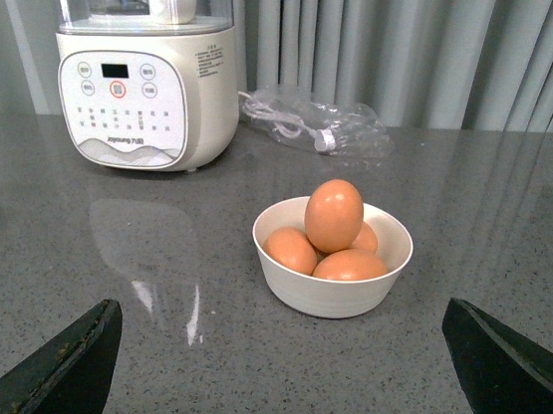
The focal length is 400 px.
Camera view: the large white appliance at (147, 89) left or right of the gripper? Answer in a sentence. Answer: For alignment with the large white appliance at (147, 89), the direction of travel is left.
sideways offset the white bowl at (322, 288) vs gripper
Measure in millimetres. Answer in a sentence. Answer: To line the gripper up with the white bowl at (322, 288), it needs to move 43 millimeters to the right.
What's the distance from my viewpoint to the large white appliance at (147, 89), in millimetres? Answer in a sentence. Answer: The distance from the camera to the large white appliance at (147, 89) is 420 millimeters.
What's the remaining forward stroke to the white bowl at (322, 288), in millimetres? Answer in a sentence. Answer: The axial distance from the jaws to the white bowl at (322, 288) is 127 millimeters.
